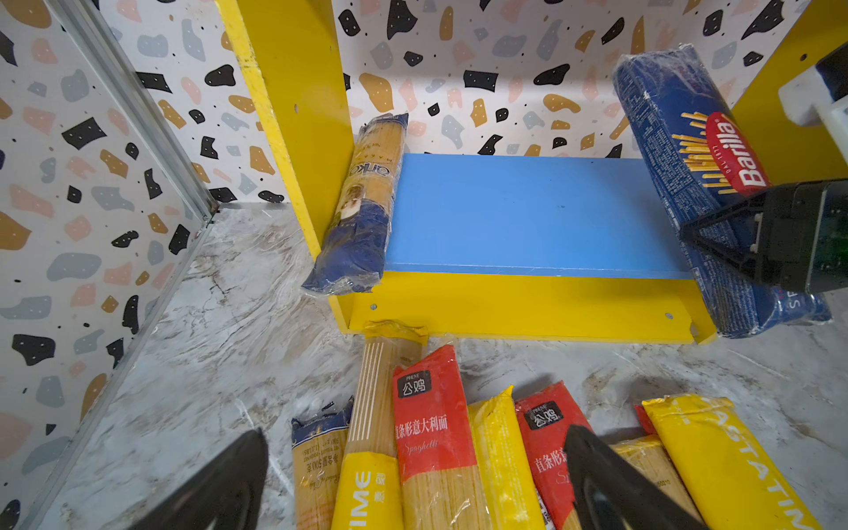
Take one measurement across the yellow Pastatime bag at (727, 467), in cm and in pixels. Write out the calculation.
Physical span ≈ 8.4 cm
Opposite edges: (690, 494), (759, 445)
Apparent span = √((759 − 690)² + (494 − 445)²) = 85 px
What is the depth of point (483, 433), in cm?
28.8
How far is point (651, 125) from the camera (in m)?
0.285
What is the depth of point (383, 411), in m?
0.314
